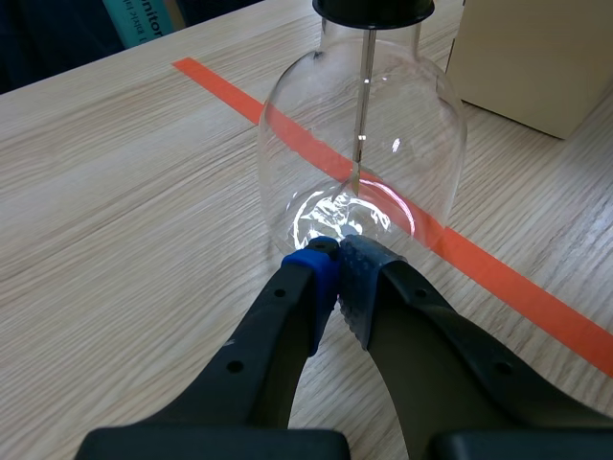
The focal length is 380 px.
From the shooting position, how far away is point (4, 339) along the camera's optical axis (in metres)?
0.182

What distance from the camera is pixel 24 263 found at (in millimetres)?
210

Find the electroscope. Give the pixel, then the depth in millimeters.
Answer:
(362,152), 140 millimeters

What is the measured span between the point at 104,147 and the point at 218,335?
0.597 ft

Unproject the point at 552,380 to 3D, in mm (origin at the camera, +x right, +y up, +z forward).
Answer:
(102, -60, 157)

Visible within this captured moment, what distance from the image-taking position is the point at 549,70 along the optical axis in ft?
0.765

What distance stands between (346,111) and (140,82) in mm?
269

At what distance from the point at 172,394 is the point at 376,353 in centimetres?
10.2

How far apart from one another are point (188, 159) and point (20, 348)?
0.475 feet

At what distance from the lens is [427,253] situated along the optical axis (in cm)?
19.9

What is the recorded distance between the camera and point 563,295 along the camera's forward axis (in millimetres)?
181

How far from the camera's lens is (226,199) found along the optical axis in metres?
0.233

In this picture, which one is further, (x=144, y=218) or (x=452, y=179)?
(x=144, y=218)

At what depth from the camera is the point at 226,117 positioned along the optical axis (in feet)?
0.944

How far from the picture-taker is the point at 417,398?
3.40 inches

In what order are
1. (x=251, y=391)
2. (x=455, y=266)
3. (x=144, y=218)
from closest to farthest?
(x=251, y=391) < (x=455, y=266) < (x=144, y=218)

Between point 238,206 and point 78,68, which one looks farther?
point 78,68

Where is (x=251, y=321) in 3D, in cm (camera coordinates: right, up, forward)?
(-1.2, -1.8, 8.0)
